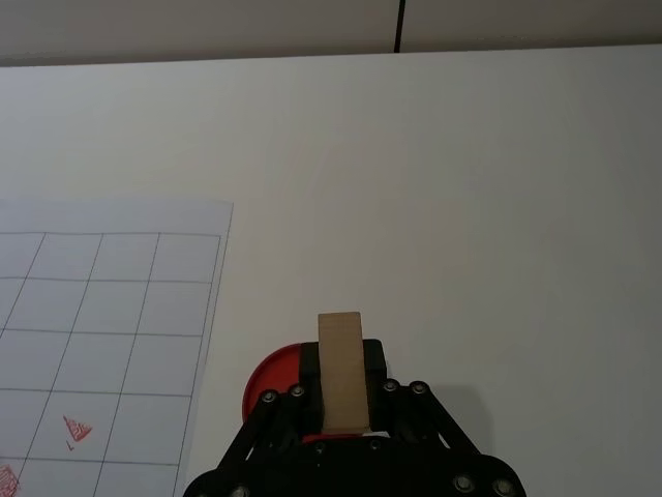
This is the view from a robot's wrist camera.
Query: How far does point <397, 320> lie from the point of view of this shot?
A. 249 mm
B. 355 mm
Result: A
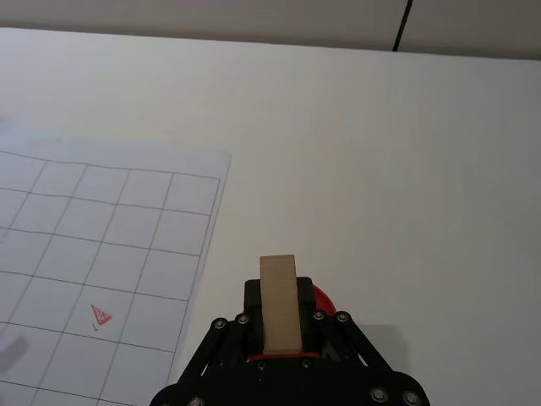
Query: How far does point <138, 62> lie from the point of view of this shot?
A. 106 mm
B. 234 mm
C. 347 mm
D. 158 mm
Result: C
